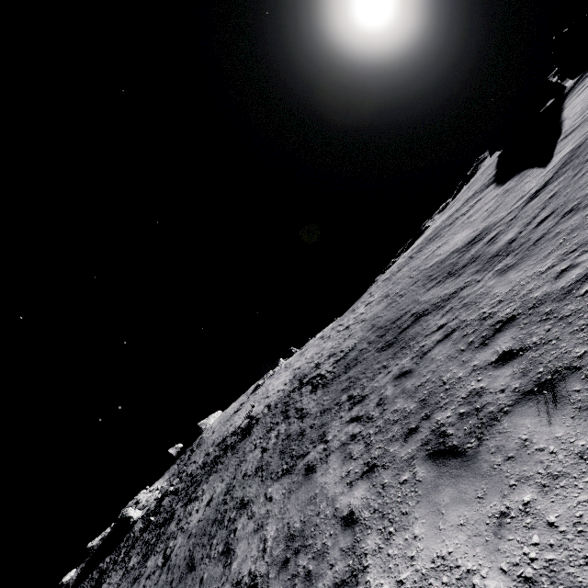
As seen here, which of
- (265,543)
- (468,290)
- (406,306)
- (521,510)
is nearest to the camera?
(521,510)

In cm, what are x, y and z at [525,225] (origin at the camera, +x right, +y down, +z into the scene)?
(745, -221, 948)

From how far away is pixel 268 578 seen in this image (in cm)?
667

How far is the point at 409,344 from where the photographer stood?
10.6 metres

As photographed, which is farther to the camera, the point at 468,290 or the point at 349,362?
the point at 349,362

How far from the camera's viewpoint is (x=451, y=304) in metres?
9.96

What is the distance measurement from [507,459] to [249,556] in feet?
26.6

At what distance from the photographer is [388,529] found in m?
4.46

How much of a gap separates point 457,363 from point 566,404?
9.68 ft

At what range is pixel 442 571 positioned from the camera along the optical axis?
10.3 ft

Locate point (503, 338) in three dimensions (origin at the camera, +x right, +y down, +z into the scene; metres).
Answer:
(3.86, 0.82, 5.43)

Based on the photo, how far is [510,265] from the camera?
803 cm

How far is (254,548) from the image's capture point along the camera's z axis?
331 inches

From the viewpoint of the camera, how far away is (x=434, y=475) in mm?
4445

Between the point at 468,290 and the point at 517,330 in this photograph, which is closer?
the point at 517,330

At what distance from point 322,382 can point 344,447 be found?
8.76 meters

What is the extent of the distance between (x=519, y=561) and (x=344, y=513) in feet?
12.9

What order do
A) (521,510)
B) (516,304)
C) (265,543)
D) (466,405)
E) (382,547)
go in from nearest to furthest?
(521,510)
(382,547)
(466,405)
(516,304)
(265,543)

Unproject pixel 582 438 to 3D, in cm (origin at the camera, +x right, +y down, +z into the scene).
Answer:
(287, 144, 293)

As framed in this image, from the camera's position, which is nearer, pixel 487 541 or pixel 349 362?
pixel 487 541

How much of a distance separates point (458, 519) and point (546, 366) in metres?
2.33

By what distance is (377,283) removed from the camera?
35.6 meters

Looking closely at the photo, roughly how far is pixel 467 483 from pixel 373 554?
1823mm
